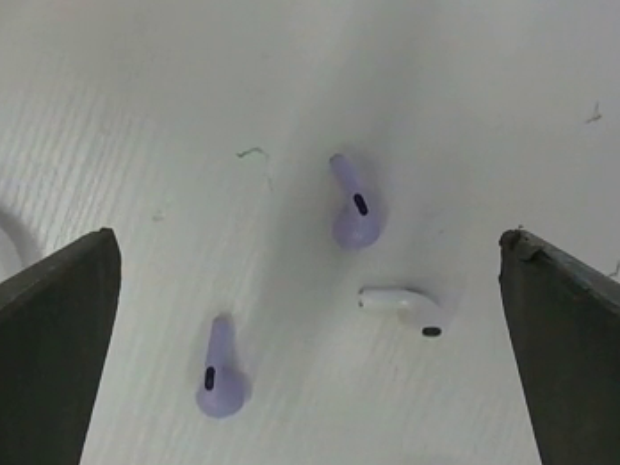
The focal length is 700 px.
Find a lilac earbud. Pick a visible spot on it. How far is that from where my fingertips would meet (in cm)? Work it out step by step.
Where the fingertips would meet: at (308, 245), depth ≈ 14.9 cm
Lilac earbud: at (358, 221), depth ≈ 23.6 cm
Forward = object depth − fingertip depth = 23.6 − 14.9 = 8.7 cm
Right of the fingertips ≈ 1.6 cm
Down from the fingertips ≈ 0.2 cm
Straight-line distance = √(forward² + right² + down²) = √(8.7² + 1.6² + 0.2²) = 8.8 cm
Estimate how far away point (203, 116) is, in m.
0.24
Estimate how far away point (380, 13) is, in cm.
24.8
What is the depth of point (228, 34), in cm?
24.5
